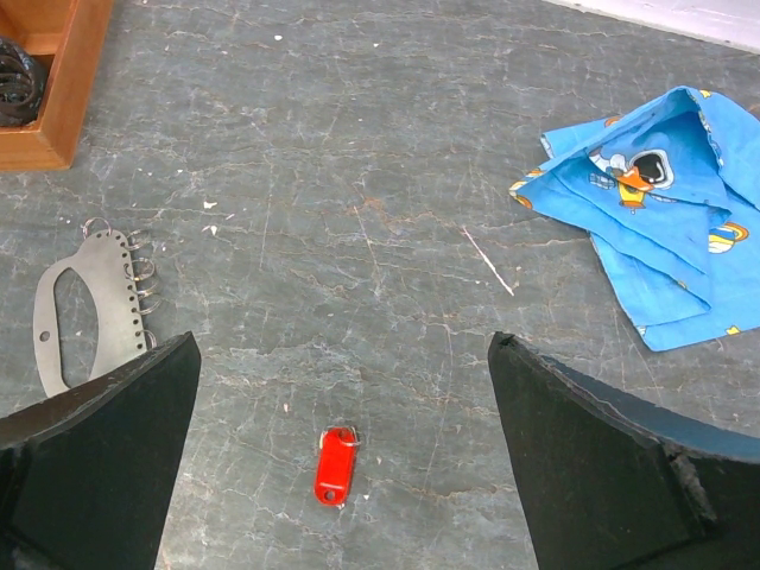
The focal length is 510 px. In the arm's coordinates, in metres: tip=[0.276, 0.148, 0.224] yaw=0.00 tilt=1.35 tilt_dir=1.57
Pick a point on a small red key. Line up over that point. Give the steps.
Small red key: at (339, 439)
Where the gripper would land: (356, 453)
Gap right in the picture ~ -0.011 m
Gap up in the picture ~ 0.009 m
Picture right, in the arm's axes = (cos(yaw), sin(yaw)) = (cos(0.00), sin(0.00)) = (1.000, 0.000)
Picture up, in the arm's axes = (-sin(yaw), cos(yaw)) = (0.000, 1.000)
Move = gap right * picture right + gap up * picture up = -0.011 * (1.000, 0.000) + 0.009 * (0.000, 1.000) = (-0.011, 0.009) m
Target = tip + move = (0.276, 0.148) + (-0.011, 0.009) = (0.265, 0.157) m
Length of the move = sqrt((-0.011)**2 + 0.009**2) = 0.014 m
Lined up before moving (within 0.02 m)? 0.014 < 0.02, so yes
